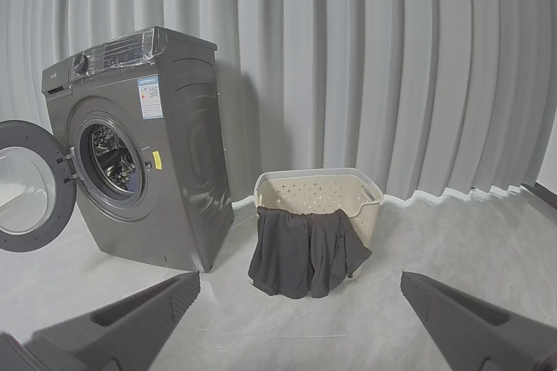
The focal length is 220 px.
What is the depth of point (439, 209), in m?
1.11
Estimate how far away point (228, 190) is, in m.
1.00
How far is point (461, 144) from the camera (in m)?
1.11
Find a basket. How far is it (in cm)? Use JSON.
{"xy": [321, 189], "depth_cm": 82.9}
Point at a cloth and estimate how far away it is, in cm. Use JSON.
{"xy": [302, 253], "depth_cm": 56.0}
